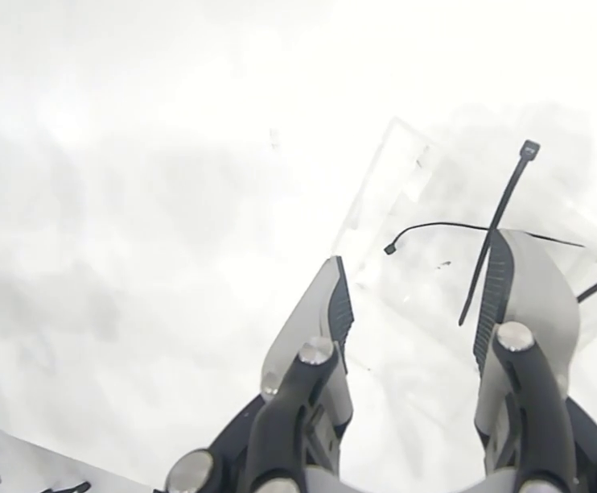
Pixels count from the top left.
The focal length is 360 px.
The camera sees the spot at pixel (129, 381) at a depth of 13 in.
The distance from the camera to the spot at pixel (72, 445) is 17 in.
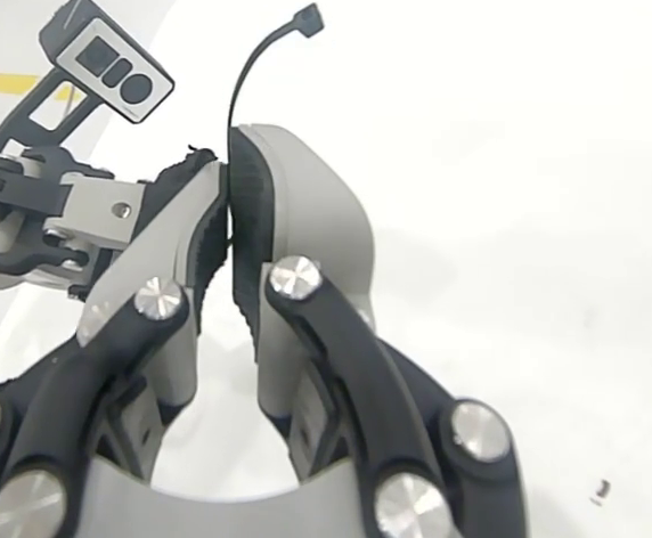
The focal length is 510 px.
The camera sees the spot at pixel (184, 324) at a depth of 3 in.
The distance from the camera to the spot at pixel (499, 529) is 3 in.
